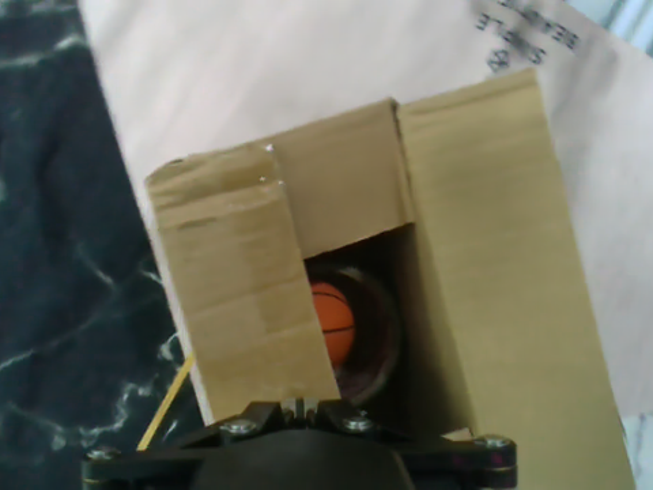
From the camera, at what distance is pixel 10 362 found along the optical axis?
1.210 feet

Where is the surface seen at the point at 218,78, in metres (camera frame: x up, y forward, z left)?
(0.106, 0.390, 0.069)

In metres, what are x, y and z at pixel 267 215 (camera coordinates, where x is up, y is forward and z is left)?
(0.012, 0.252, 0.024)

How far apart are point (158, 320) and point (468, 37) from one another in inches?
10.97

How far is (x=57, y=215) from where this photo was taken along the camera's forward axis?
373 mm

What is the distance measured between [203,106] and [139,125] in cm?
4.2

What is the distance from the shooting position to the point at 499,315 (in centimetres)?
26.6

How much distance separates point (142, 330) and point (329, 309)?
0.124 m

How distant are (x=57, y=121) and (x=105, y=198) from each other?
0.054 m

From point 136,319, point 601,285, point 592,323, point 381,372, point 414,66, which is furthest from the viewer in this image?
point 601,285

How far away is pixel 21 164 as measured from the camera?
0.368 meters

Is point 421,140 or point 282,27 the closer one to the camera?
point 421,140

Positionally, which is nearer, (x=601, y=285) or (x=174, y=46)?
(x=174, y=46)

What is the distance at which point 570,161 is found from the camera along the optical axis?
43.6 centimetres

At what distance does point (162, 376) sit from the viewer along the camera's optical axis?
1.270 ft

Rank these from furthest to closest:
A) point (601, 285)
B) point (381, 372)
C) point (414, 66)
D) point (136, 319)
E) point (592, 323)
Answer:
point (601, 285) > point (414, 66) > point (136, 319) > point (381, 372) > point (592, 323)

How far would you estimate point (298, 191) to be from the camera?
0.263 metres

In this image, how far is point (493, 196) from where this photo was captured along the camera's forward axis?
26.2cm

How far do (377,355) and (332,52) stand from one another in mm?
198

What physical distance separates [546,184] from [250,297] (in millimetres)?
130

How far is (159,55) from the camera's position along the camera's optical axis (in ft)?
1.256

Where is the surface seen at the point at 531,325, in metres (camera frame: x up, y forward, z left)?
(-0.034, 0.263, -0.086)

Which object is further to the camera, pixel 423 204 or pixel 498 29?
pixel 498 29
